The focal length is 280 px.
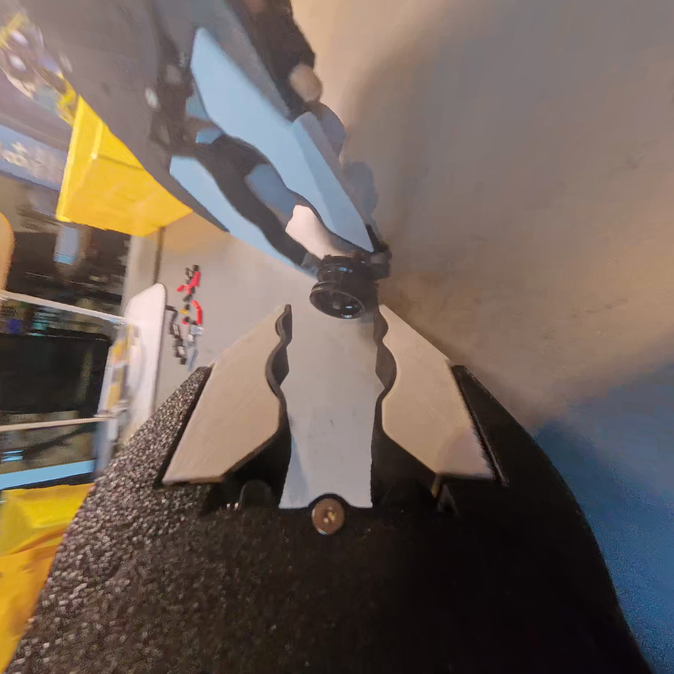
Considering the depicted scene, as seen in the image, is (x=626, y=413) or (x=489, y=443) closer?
(x=489, y=443)

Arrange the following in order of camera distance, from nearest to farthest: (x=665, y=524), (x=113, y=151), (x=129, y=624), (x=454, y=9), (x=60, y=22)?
(x=129, y=624) < (x=665, y=524) < (x=60, y=22) < (x=454, y=9) < (x=113, y=151)

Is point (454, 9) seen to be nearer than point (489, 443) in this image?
No

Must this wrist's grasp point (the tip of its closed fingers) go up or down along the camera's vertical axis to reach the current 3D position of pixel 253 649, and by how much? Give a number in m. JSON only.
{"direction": "down", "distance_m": 0.056}

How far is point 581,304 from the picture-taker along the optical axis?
10.1 cm

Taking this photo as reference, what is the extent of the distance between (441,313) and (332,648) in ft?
0.394

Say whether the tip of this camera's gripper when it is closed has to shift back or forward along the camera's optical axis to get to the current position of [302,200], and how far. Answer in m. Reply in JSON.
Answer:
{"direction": "back", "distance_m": 0.020}

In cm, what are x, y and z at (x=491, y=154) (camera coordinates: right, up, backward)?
(7.0, 8.2, -12.7)

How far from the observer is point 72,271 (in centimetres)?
157.8

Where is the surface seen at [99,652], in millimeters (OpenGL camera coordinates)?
(-32, -42, -38)

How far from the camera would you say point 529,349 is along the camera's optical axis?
109 millimetres

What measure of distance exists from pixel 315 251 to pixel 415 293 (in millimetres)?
84

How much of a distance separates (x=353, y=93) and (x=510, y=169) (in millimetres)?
131

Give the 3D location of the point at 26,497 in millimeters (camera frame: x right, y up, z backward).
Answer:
(-295, -153, -269)

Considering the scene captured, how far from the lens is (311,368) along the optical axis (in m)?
0.184

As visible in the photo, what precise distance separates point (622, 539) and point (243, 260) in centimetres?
27.7

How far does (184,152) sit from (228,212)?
0.032 metres

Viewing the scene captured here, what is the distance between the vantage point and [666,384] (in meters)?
0.086

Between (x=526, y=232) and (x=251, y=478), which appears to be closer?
(x=251, y=478)

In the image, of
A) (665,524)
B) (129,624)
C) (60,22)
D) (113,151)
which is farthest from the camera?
(113,151)

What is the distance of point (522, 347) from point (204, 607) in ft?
0.397

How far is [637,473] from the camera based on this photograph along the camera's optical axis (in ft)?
0.287

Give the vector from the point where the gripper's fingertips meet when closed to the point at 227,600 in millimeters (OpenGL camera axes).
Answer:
(-16, -54, 110)

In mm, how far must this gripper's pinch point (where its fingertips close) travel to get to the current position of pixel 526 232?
90

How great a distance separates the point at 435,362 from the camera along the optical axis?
9.7 cm

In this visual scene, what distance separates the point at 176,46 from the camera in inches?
4.22

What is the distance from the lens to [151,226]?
41.8cm
